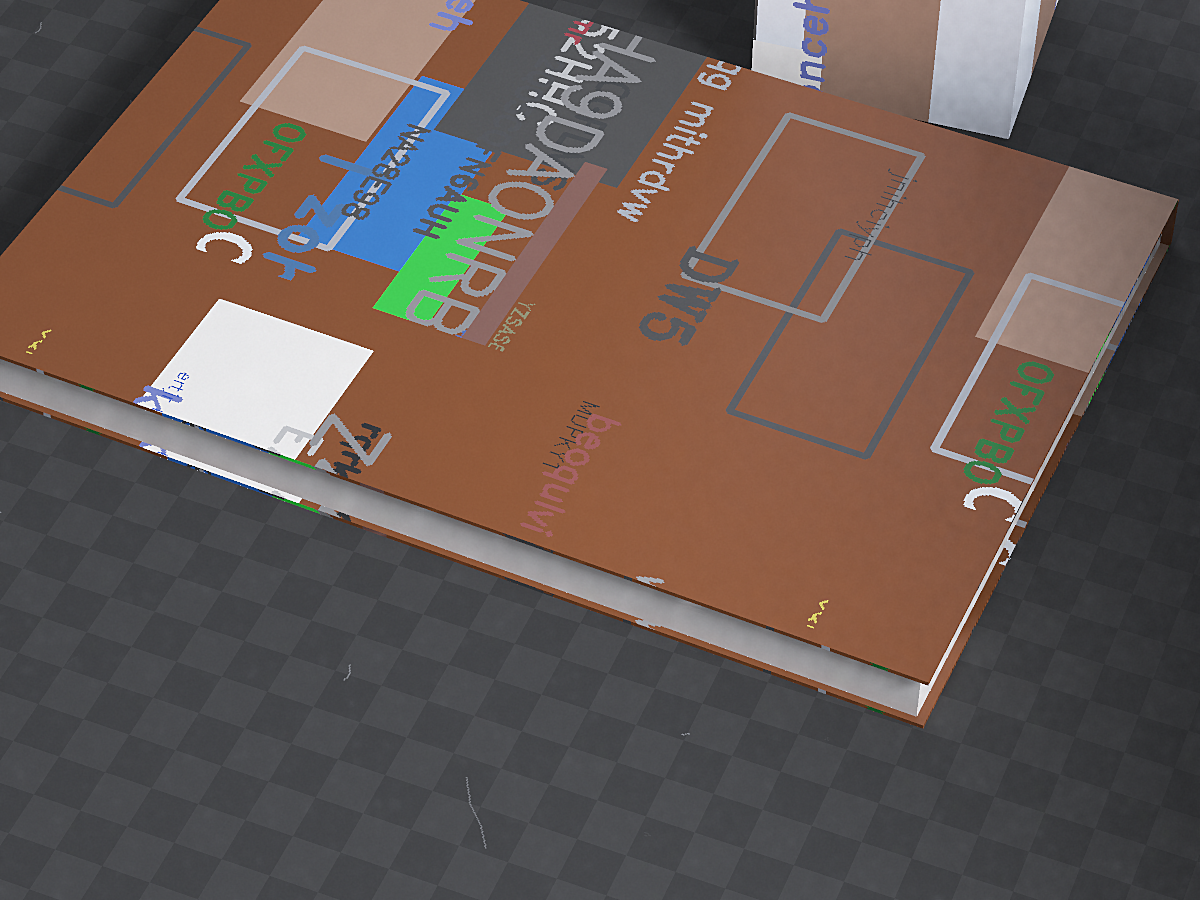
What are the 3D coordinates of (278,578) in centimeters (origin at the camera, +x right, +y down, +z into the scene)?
(-6.5, 2.6, 69.5)

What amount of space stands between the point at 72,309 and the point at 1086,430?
0.217m

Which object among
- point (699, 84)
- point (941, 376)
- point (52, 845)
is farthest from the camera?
point (699, 84)

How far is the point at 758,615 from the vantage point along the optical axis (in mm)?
670

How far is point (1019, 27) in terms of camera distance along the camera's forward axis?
2.509 feet

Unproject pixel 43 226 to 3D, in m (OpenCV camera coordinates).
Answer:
(-0.121, -0.049, 0.746)

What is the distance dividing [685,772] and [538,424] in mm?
86

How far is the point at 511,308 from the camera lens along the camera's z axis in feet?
2.393

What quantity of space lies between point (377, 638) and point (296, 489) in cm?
4.2

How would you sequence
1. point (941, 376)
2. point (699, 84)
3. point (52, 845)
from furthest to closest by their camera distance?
point (699, 84) > point (941, 376) > point (52, 845)

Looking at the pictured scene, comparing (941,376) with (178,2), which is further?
(178,2)

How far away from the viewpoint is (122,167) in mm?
759

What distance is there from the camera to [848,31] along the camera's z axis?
78.1cm

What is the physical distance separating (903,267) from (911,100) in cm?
6.5

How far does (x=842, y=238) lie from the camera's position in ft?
2.445

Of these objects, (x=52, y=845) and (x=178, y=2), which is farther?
(x=178, y=2)

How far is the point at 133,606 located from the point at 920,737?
160 mm

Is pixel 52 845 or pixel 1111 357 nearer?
pixel 52 845

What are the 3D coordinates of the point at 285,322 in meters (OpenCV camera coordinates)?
(-0.067, -0.027, 0.726)

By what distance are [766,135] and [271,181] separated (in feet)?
0.365

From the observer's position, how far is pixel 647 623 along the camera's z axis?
2.251ft

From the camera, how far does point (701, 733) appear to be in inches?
26.30

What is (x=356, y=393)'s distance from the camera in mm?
711
